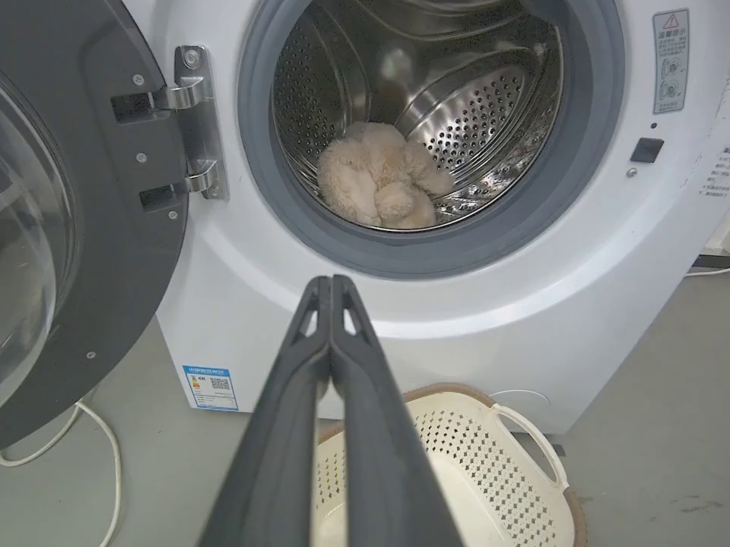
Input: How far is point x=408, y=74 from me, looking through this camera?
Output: 65 centimetres
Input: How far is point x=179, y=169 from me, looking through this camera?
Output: 30 centimetres
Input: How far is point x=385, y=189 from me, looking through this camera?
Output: 49 centimetres
